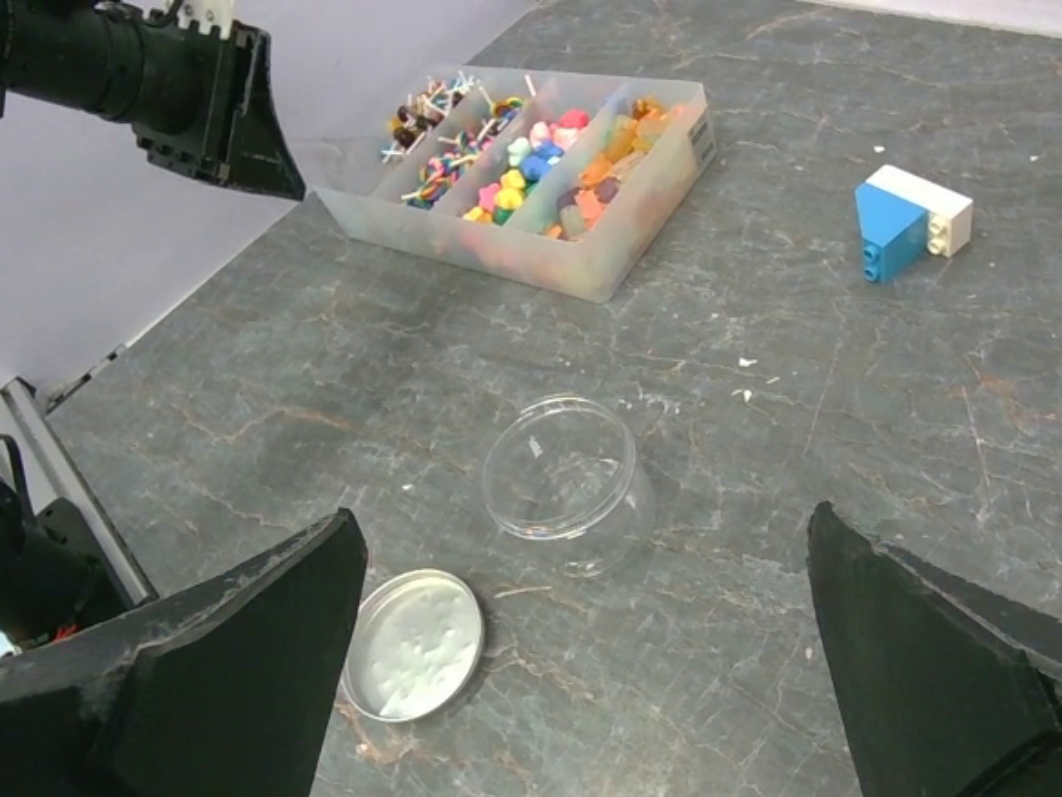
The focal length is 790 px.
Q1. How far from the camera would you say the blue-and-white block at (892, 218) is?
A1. Roughly 46.4 cm.

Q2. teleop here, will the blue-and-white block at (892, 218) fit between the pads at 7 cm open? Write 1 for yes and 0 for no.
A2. 1

